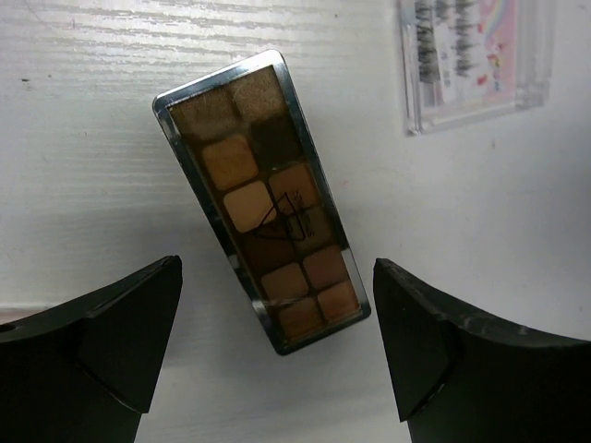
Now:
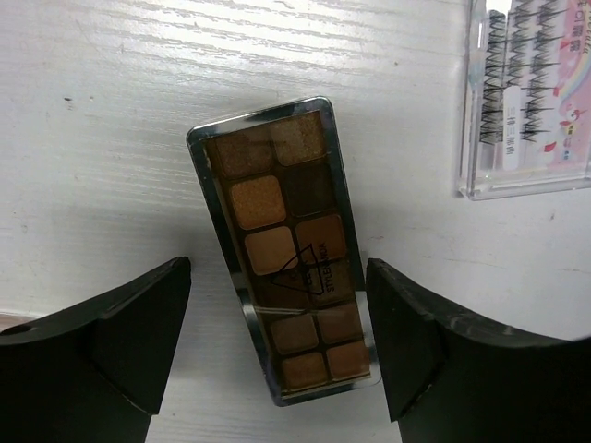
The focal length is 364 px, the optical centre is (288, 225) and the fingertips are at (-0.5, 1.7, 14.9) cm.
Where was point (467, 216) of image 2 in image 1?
[420, 152]
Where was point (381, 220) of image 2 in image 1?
[344, 165]
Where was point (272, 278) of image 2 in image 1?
[255, 232]
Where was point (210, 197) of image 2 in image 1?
[184, 161]
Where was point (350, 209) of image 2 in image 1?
[317, 156]
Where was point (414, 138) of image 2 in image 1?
[362, 84]
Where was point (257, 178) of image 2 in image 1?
[225, 138]
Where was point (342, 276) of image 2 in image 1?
[319, 221]
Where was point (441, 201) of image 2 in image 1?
[395, 141]
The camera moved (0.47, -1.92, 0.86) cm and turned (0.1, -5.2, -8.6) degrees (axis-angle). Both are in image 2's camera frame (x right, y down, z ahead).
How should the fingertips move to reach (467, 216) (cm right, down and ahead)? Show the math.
Match in image 1: (420, 152)
Lens distortion: small
With the camera's turn undone = (420, 152) rotated by (-0.1, 5.2, 8.6) degrees = (469, 174)
Shift in y = 174 - 216 = -42 px
Pixels from centre = 174 - 225 = -51 px
Depth = (focal length × move down - pixels from centre × move ahead) / shift = (364 × (-1.92) - (-51) × 0.86) / (-42) = (-698.88 - (-43.86)) / (-42) = -655.02 / (-42) = 15.6 cm
Right of the camera = (x - centre x) × depth / focal length = (467 - 288) × 15.6 / 364 = 7.7 cm
Down from the camera = (y - centre y) × depth / focal length = (216 - 225) × 15.6 / 364 = -0.4 cm
Offset = (right, down, depth) - fingertips = (7.7, -0.4, 15.6) - (-0.5, 1.7, 14.9) = (8.2, -2.1, 0.7) cm
Would closing now pinch that exact spot? no
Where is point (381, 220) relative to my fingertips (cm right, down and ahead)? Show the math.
Match in image 1: (344, 165)
Lens distortion: small
With the camera's turn undone = (344, 165) rotated by (-0.1, 5.2, 8.6) degrees = (387, 176)
Shift in y = 176 - 220 = -44 px
Pixels from centre = 176 - 225 = -49 px
Depth = (focal length × move down - pixels from centre × move ahead) / shift = (364 × (-1.92) - (-49) × 0.86) / (-44) = (-698.88 - (-42.14)) / (-44) = -656.74 / (-44) = 14.9 cm
Right of the camera = (x - centre x) × depth / focal length = (381 - 288) × 14.9 / 364 = 3.8 cm
Down from the camera = (y - centre y) × depth / focal length = (220 - 225) × 14.9 / 364 = -0.2 cm
Offset = (right, down, depth) - fingertips = (3.8, -0.2, 14.9) - (-0.5, 1.7, 14.9) = (4.3, -1.9, 0.0) cm
Would closing now pinch that exact spot? maybe
